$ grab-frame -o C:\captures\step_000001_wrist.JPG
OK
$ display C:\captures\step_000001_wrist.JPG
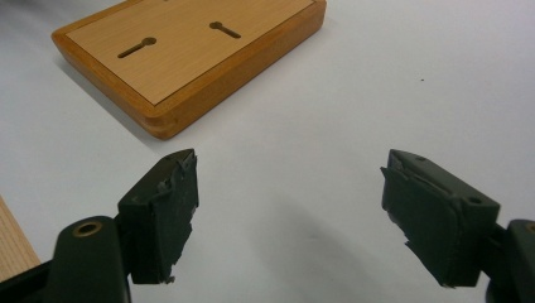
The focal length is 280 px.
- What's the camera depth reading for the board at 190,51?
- It's about 7.0 inches away.
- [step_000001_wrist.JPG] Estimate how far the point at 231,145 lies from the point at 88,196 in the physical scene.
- Straight line: 3.1 inches.
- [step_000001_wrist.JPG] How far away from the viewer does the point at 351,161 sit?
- Maybe 6.2 inches.
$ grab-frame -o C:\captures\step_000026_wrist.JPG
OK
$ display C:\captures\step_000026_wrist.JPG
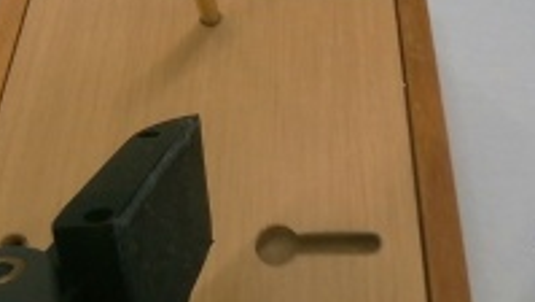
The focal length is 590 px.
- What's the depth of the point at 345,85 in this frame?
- 6.2 inches from the camera.
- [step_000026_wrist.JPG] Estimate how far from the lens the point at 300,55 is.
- 6.4 inches, roughly.
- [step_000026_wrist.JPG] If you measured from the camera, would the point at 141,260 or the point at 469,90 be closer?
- The nearer one is the point at 141,260.
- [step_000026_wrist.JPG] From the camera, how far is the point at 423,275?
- That's 5.2 inches.
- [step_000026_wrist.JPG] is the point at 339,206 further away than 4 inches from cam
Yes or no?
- Yes.
